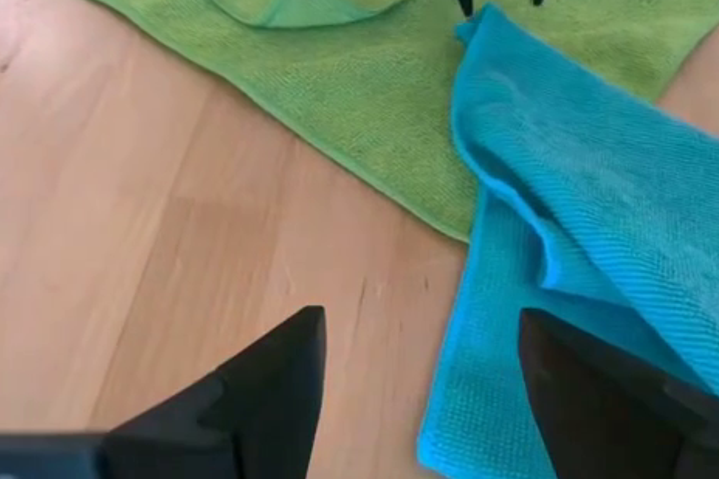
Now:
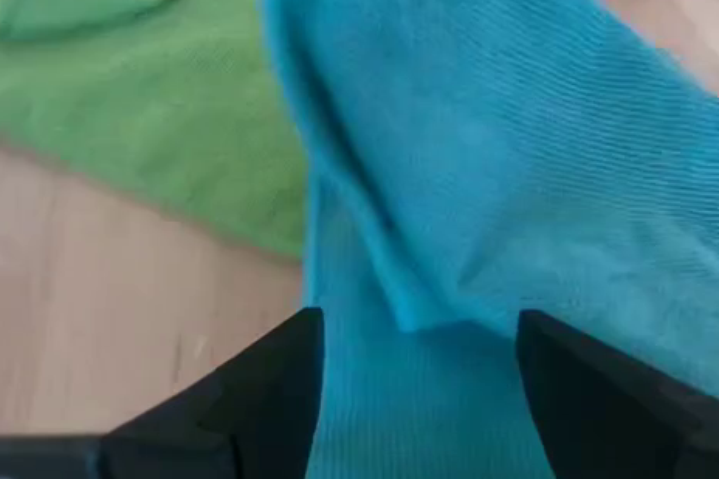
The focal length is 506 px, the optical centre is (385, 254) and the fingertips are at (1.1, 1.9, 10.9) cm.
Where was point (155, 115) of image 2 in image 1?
[363, 111]
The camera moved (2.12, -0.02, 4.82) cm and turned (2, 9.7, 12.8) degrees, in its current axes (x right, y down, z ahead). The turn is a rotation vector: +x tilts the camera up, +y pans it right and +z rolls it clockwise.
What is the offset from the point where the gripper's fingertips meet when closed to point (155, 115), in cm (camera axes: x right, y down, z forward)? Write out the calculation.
In image 1: (363, 111)
Lens distortion: small
With the camera's turn undone = (363, 111) rotated by (-2, -9.7, -12.8) degrees = (247, 144)
Disparity in x = 247 - 155 = 92 px
Pixels from centre = 247 - 385 = -138 px
Depth = (focal length · move right - pixels from centre · move ahead) / disparity = (506 · 2.12 - (-138) · 4.82) / 92 = (1072.72 - (-665.16)) / 92 = 1737.88 / 92 = 18.9 cm
Right of the camera = (x - centre x) · depth / focal length = (155 - 385) · 18.9 / 506 = -8.6 cm
Down from the camera = (y - centre y) · depth / focal length = (115 - 254) · 18.9 / 506 = -5.2 cm
Offset = (right, down, depth) - fingertips = (-8.6, -5.2, 18.9) - (1.1, 1.9, 10.9) = (-9.7, -7.1, 8.0) cm
Between the fingers? no
